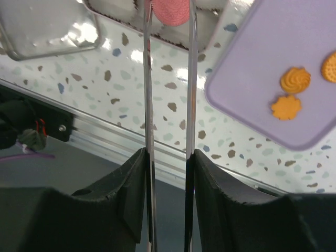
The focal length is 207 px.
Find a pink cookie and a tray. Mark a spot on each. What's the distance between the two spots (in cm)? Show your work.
Pink cookie: at (172, 15), depth ~ 18.8 cm
Tray: at (262, 47), depth ~ 30.8 cm
Gap in the image plane ~ 13.6 cm
Depth gap = 30.8 - 18.8 = 12.0 cm
Total distance = sqrt(gap in the image plane**2 + depth gap**2) = sqrt(13.6**2 + 12.0**2) = 18.1 cm
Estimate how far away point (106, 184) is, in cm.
8.2
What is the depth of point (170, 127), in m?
0.396
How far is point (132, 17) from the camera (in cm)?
29.2
